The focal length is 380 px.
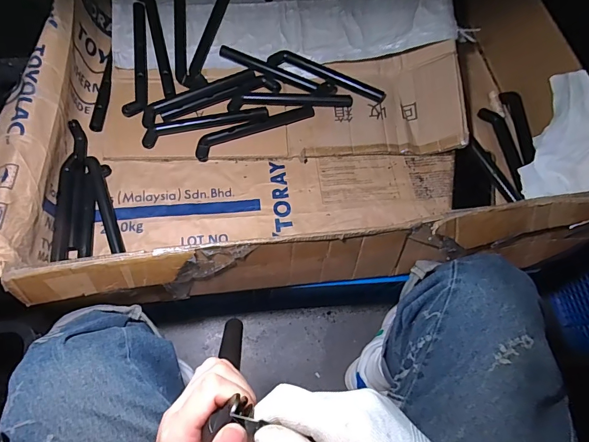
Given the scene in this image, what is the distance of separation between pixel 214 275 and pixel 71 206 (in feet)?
0.930

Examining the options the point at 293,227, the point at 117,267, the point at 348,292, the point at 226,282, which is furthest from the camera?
the point at 348,292

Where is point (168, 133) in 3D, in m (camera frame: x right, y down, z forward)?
(-0.241, -0.166, 0.707)

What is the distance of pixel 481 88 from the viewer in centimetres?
84.5

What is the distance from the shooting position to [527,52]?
0.769 m

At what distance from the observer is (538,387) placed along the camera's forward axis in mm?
418

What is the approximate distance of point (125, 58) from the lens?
2.438ft

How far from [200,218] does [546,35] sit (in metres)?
0.705

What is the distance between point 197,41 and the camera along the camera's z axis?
76.4 cm

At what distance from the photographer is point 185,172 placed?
2.322 feet

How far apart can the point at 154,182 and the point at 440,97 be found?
56.5cm

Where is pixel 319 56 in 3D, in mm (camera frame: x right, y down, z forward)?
(49, -336, 781)

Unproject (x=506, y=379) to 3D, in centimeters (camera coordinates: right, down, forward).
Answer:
(21.6, 16.2, 40.8)

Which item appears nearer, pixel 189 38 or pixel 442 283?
pixel 442 283

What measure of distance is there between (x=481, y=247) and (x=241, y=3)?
65.7 cm

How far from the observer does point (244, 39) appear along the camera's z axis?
78.5cm

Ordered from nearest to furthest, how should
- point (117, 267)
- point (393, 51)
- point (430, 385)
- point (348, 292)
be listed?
point (430, 385)
point (117, 267)
point (393, 51)
point (348, 292)

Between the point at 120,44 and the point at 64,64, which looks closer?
the point at 64,64

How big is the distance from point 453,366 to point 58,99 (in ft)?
2.300

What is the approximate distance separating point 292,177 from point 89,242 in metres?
0.381

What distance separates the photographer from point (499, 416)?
40.3cm

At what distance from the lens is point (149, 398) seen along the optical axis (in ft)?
1.301

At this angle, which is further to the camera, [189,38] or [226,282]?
[189,38]
